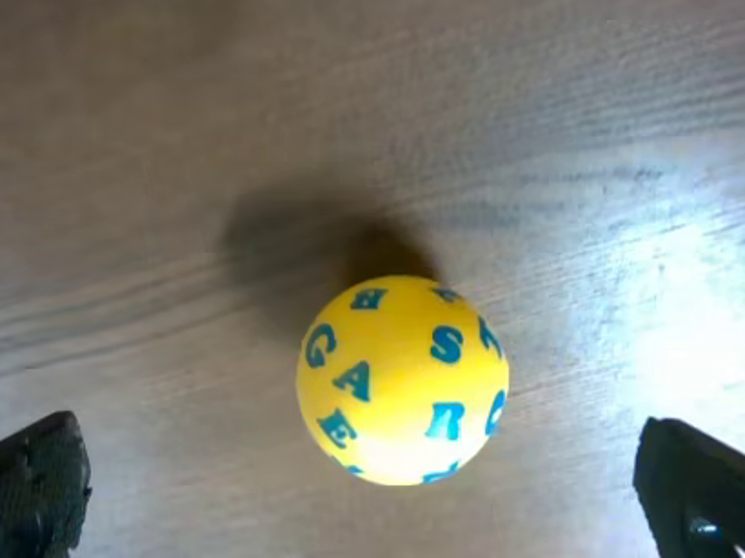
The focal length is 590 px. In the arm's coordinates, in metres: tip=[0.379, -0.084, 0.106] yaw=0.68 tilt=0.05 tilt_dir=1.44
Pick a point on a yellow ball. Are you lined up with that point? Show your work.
Yellow ball: pixel (400, 360)
Where the gripper would land: (359, 199)
Offset right in the picture: about 0.010 m
Offset up in the picture: about -0.027 m
Picture right, in the arm's axes = (cos(yaw), sin(yaw)) = (cos(0.68), sin(0.68)) = (0.778, 0.629)
Picture up, in the arm's axes = (-sin(yaw), cos(yaw)) = (-0.629, 0.778)
Move = offset right * picture right + offset up * picture up = 0.010 * (0.778, 0.629) + (-0.027) * (-0.629, 0.778) = (0.025, -0.015) m
Target = tip + move = (0.379, -0.084) + (0.025, -0.015) = (0.404, -0.099) m
Length of the move = sqrt(0.025^2 + (-0.015)^2) = 0.029 m
Lined up (within 0.02 m)? 0.029 >= 0.02, so no
